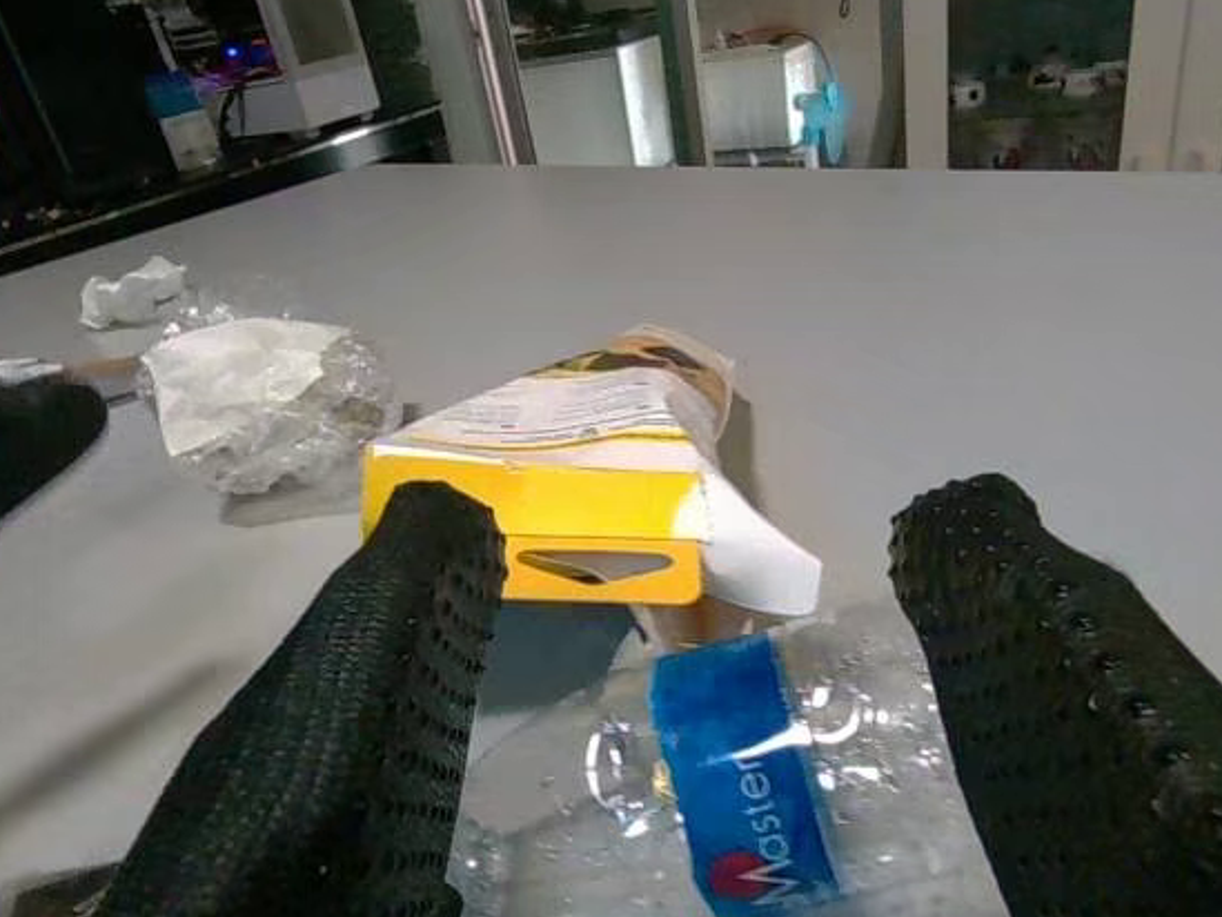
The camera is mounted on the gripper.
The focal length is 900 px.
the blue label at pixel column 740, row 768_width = 0.023 m.
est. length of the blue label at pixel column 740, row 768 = 0.046 m.
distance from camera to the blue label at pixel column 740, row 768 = 0.153 m.
